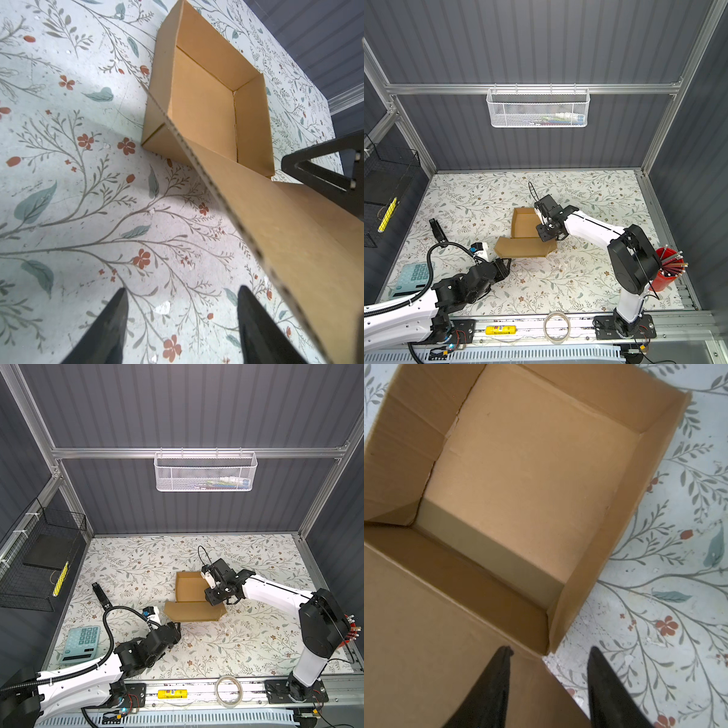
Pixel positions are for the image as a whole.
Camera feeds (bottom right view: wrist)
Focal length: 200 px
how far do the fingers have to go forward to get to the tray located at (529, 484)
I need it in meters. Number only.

0.105

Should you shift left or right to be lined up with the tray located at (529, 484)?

left

